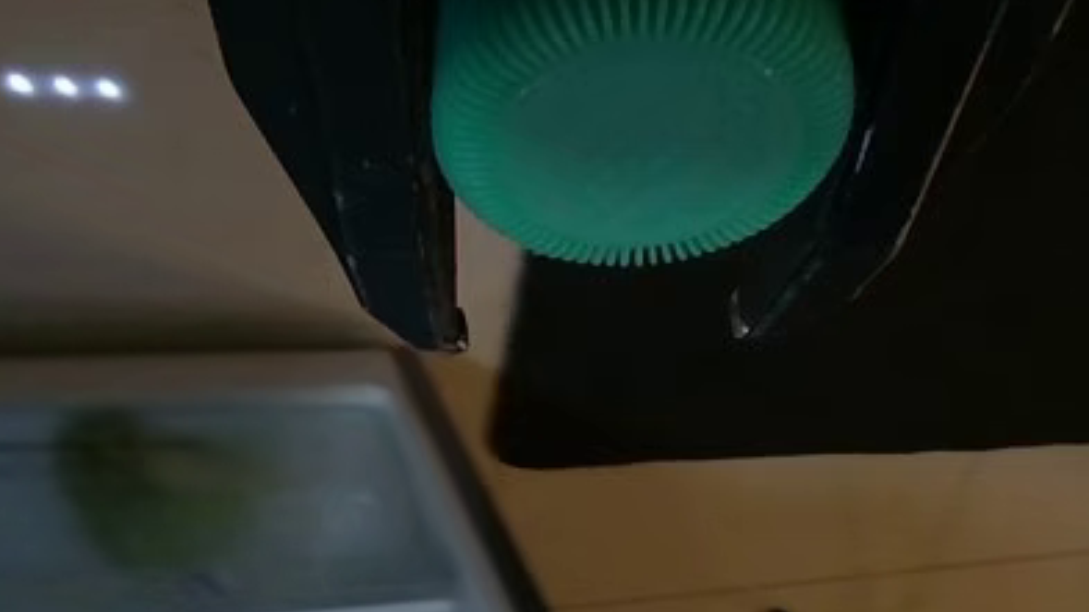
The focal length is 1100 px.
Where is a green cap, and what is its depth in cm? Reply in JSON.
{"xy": [644, 78], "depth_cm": 7.1}
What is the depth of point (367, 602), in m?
0.660
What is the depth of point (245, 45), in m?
0.071
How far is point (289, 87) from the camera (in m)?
0.073
